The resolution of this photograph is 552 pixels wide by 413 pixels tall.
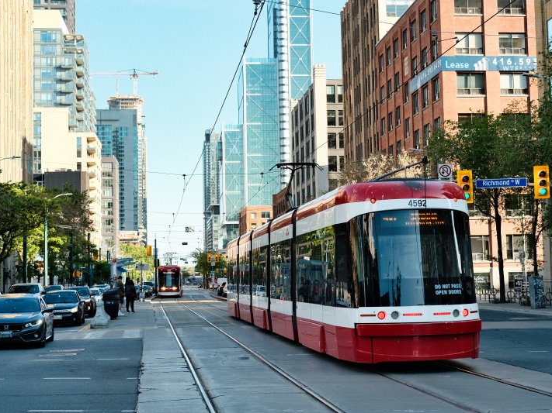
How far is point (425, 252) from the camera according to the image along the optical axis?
46.1ft

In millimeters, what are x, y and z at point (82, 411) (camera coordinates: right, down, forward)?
(-2422, 2579, 10733)

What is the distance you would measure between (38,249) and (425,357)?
60.5 meters

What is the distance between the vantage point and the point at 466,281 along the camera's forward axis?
14.3m

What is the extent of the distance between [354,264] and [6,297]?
1255 cm

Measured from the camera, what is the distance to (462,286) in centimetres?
1414

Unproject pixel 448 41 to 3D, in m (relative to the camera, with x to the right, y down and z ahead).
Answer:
(12.89, -12.37, 63.63)

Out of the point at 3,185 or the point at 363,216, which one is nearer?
the point at 363,216

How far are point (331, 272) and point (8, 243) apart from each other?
4121cm

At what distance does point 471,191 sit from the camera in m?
32.8

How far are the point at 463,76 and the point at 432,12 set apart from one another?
19.5 ft

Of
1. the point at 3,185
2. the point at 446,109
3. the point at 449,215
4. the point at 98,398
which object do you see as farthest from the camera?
the point at 446,109

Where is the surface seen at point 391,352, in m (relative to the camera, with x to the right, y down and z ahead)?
(1.87, 2.35, 13.74)

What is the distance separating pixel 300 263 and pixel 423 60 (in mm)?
52047

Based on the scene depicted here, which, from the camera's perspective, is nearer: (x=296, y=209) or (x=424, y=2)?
(x=296, y=209)

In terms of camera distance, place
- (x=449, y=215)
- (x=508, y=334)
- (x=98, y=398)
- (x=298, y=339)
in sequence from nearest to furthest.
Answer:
(x=98, y=398), (x=449, y=215), (x=298, y=339), (x=508, y=334)

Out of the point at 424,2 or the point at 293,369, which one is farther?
the point at 424,2

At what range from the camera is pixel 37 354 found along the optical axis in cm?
1979

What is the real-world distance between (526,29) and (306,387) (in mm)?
58134

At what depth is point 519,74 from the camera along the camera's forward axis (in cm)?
6523

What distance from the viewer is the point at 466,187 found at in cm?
3187

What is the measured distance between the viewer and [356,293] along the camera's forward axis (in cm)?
1419

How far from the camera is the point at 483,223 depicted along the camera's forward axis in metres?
67.4
